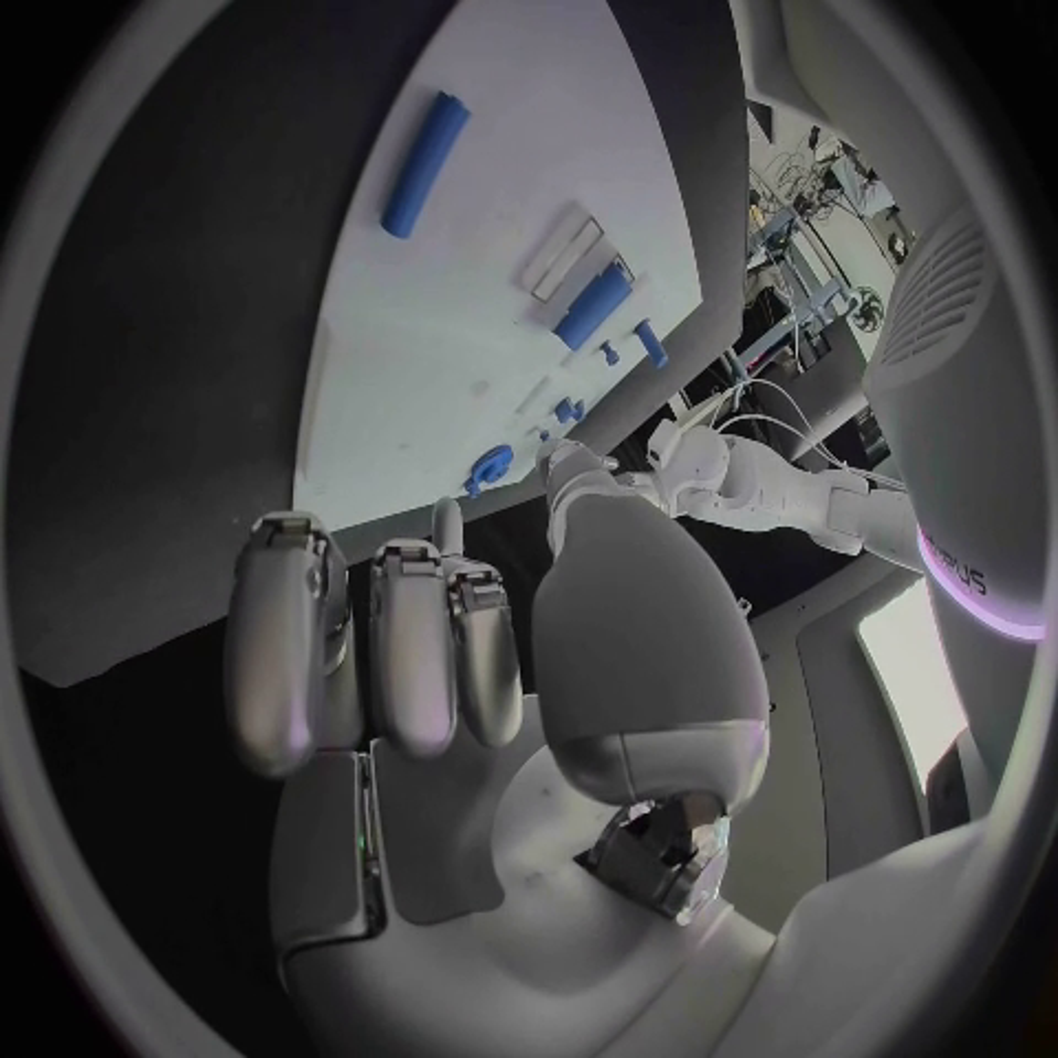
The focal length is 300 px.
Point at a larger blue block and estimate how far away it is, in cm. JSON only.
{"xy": [591, 307], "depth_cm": 18.3}
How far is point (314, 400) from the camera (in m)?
0.142
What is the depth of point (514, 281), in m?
0.164
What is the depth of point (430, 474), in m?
0.311
